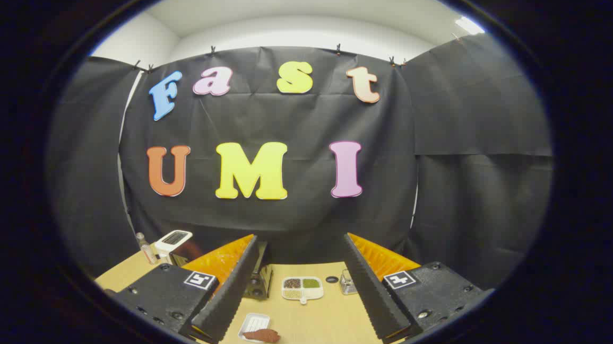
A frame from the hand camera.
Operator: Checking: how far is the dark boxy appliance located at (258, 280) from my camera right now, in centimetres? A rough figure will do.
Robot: 41
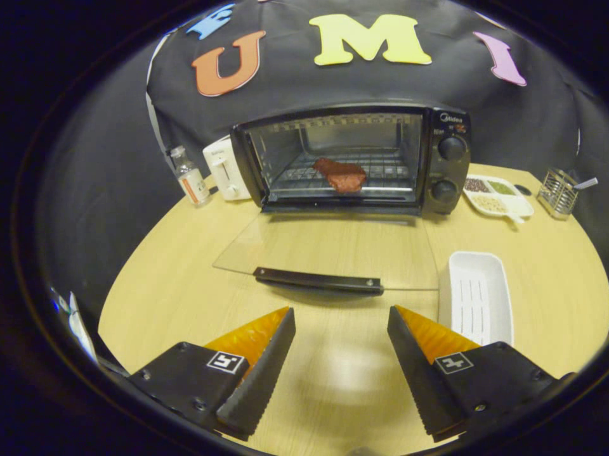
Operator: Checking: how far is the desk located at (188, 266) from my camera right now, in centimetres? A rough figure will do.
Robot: 34
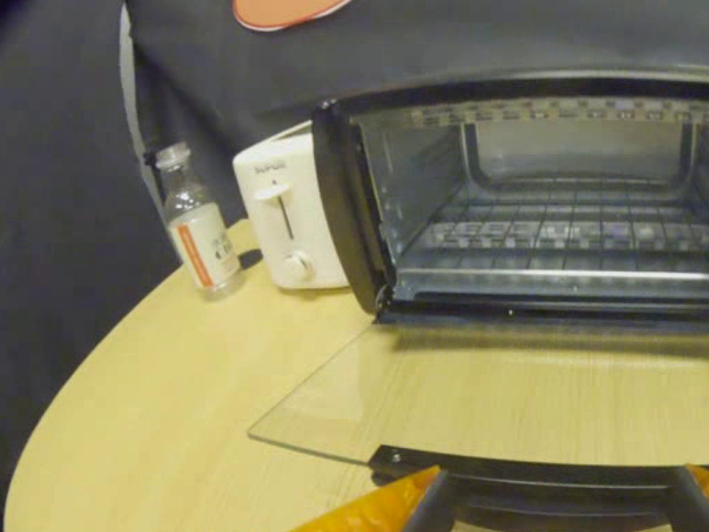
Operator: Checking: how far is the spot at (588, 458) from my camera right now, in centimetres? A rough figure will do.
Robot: 19
